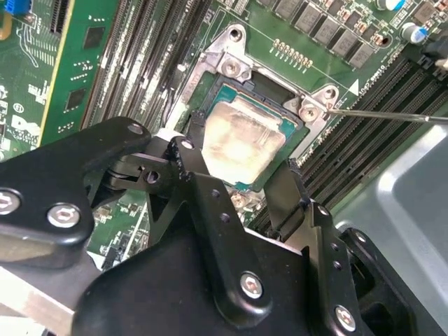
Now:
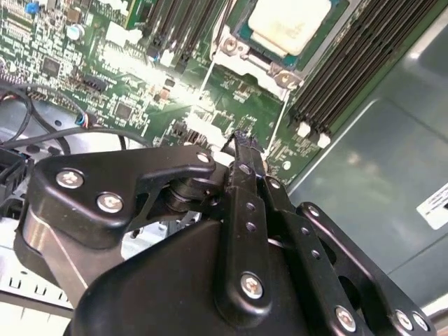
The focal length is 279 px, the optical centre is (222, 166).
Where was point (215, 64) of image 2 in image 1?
hidden
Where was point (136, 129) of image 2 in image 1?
hidden
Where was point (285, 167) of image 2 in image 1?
hidden
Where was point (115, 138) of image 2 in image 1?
hidden
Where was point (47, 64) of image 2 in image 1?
out of view
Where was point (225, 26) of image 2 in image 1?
hidden
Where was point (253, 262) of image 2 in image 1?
on the gripper
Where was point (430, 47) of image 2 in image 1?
[405, 179]
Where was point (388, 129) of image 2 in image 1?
hidden
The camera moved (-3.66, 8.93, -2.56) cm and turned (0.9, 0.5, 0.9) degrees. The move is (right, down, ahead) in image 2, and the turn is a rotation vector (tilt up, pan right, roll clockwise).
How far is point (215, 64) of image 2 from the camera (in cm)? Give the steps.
Match in image 1: hidden, so can't triangulate
Depth ~ 20.4 cm
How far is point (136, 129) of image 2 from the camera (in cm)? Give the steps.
Match in image 1: hidden, so can't triangulate
Depth ~ 23.3 cm
